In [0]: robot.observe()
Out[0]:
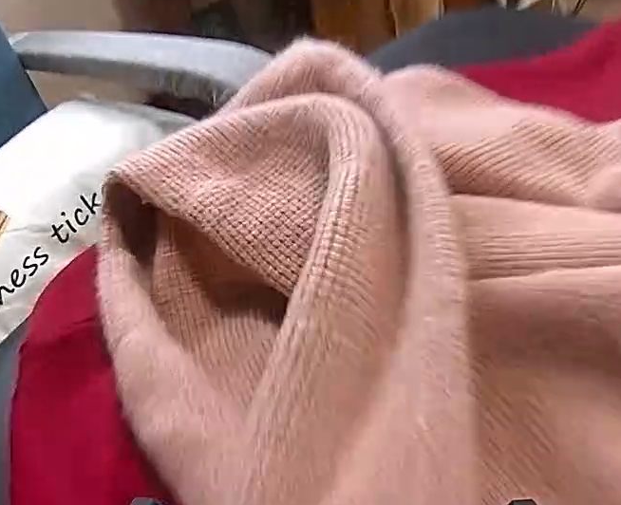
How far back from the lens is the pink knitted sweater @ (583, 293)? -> 16.2 cm.
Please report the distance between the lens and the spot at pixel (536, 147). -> 23.1 cm.
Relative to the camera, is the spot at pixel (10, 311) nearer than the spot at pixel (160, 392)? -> No.
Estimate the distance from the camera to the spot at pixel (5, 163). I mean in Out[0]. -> 59.2 cm.
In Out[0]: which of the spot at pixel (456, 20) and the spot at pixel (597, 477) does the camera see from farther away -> The spot at pixel (456, 20).
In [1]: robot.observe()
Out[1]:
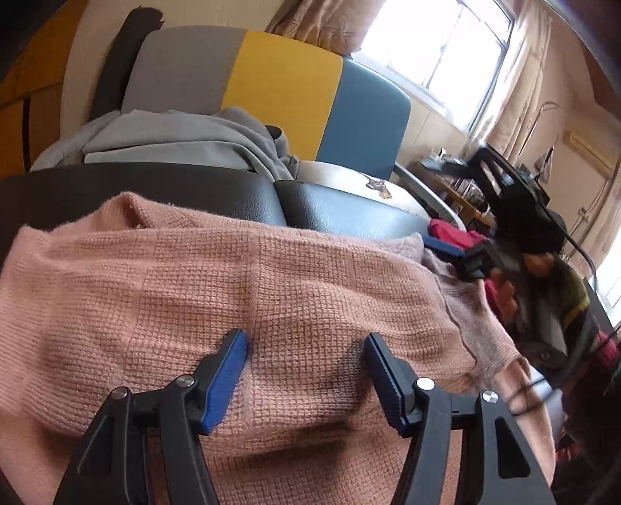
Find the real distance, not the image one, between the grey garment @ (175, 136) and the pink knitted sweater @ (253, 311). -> 57.1 cm.
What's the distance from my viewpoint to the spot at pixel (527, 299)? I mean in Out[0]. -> 16.8 cm.
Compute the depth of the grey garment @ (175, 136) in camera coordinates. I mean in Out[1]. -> 46.0 cm.
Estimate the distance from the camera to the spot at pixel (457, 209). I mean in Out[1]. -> 110.2 cm.
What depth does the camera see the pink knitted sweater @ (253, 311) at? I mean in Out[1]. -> 11.9 cm.
